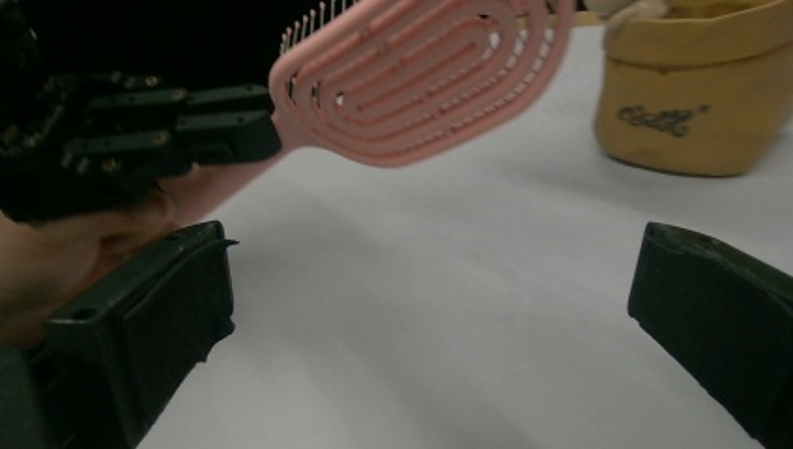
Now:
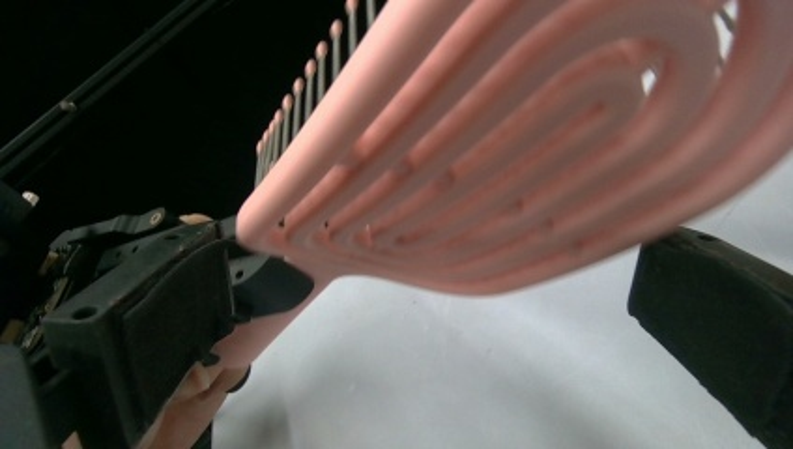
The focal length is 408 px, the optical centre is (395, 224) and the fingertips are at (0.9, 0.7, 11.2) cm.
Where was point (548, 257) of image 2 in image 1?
[437, 137]
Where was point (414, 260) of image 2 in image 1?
[356, 133]
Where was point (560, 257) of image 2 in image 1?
[443, 138]
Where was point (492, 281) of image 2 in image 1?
[403, 154]
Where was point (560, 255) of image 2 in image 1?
[443, 136]
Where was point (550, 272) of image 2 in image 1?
[436, 149]
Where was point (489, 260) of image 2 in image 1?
[402, 138]
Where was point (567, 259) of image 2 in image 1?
[446, 139]
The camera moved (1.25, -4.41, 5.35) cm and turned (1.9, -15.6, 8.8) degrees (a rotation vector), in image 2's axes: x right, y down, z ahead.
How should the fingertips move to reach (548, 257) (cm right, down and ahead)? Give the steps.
Same point in image 1: (437, 137)
Lens distortion: small
Without the rotation = (437, 137) rotated by (-1.9, 15.6, -8.8) degrees = (540, 131)
Parallax in y = 131 - 257 = -126 px
Pixels from centre = 131 - 224 = -93 px
Depth = (focal length * move down - pixels from centre * move ahead) / parallax = (408 * (-4.41) - (-93) * 5.35) / (-126) = (-1799.28 - (-497.55)) / (-126) = -1301.73 / (-126) = 10.3 cm
Right of the camera = (x - centre x) * depth / focal length = (548 - 395) * 10.3 / 408 = 3.9 cm
Down from the camera = (y - centre y) * depth / focal length = (257 - 224) * 10.3 / 408 = 0.8 cm
Offset = (right, down, depth) - fingertips = (3.9, 0.8, 10.3) - (0.9, 0.7, 11.2) = (3.0, 0.1, -0.9) cm
Is that point where the fingertips would close? maybe
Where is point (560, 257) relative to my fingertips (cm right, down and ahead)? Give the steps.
Same point in image 1: (443, 138)
Lens distortion: small
Without the rotation = (443, 138) rotated by (-1.9, 15.6, -8.8) degrees = (547, 131)
Parallax in y = 131 - 257 = -126 px
Pixels from centre = 131 - 224 = -93 px
Depth = (focal length * move down - pixels from centre * move ahead) / parallax = (408 * (-4.41) - (-93) * 5.35) / (-126) = (-1799.28 - (-497.55)) / (-126) = -1301.73 / (-126) = 10.3 cm
Right of the camera = (x - centre x) * depth / focal length = (560 - 395) * 10.3 / 408 = 4.2 cm
Down from the camera = (y - centre y) * depth / focal length = (257 - 224) * 10.3 / 408 = 0.8 cm
Offset = (right, down, depth) - fingertips = (4.2, 0.8, 10.3) - (0.9, 0.7, 11.2) = (3.3, 0.1, -0.9) cm
Is that point where the fingertips would close? maybe
